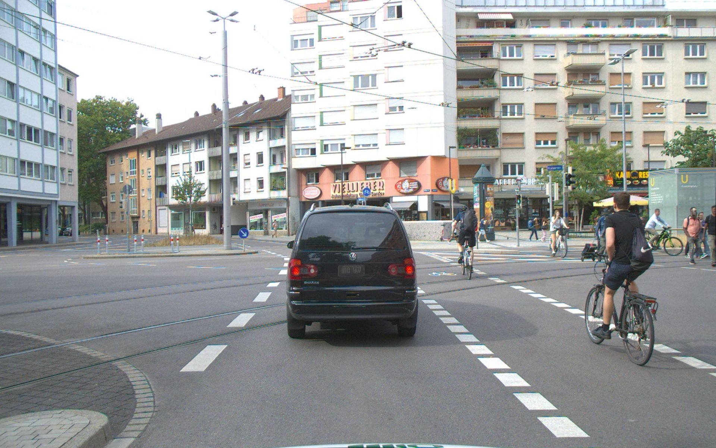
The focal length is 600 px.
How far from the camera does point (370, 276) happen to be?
7.25 m

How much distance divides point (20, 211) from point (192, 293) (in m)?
49.0

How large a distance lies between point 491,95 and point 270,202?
88.4ft

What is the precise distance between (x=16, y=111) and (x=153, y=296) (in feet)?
138

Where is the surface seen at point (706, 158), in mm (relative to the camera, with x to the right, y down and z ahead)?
(25879, -4432, 45532)

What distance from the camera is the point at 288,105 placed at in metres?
69.7

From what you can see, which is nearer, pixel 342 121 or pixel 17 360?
pixel 17 360

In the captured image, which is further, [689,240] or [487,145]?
[487,145]

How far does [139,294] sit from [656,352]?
10.9 metres

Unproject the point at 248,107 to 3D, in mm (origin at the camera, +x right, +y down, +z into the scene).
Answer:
(-15291, -14300, 79916)

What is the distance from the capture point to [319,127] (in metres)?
64.2

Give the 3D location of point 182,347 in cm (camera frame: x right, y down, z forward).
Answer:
(-230, 154, 764)

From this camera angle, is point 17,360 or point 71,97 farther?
point 71,97

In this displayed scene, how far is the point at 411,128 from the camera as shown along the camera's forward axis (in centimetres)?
5525

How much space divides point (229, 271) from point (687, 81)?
56.6 metres

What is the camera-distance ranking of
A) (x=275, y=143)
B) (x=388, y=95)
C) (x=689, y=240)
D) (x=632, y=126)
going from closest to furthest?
(x=689, y=240), (x=388, y=95), (x=632, y=126), (x=275, y=143)

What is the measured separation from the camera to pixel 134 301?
12.6 metres

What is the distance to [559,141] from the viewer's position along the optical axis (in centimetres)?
5913

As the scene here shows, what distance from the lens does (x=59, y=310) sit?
11515 millimetres

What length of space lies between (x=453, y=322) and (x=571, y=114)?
53.3 metres

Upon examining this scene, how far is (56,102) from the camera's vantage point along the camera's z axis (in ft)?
178

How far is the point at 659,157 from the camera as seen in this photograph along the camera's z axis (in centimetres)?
5958

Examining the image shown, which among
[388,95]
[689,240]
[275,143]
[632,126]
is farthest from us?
[275,143]
